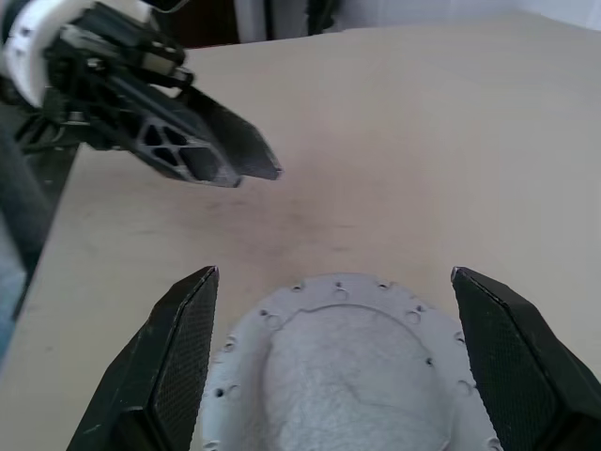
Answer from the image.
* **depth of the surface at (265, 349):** 155 millimeters
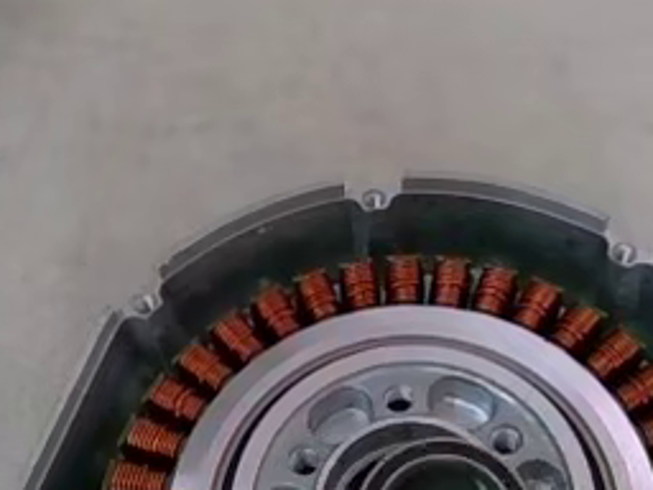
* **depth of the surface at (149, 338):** 133 millimeters
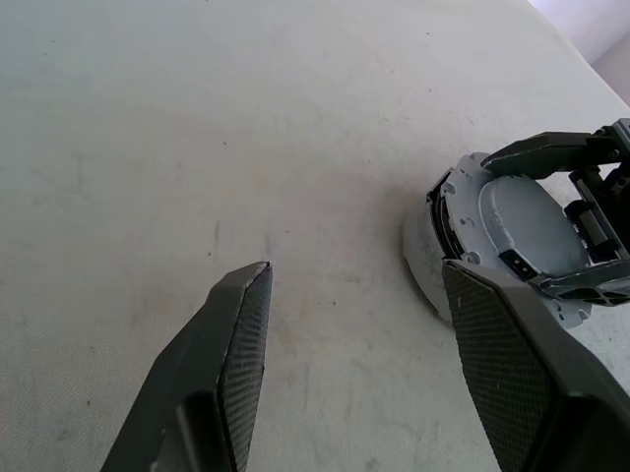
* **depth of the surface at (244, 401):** 73 millimeters
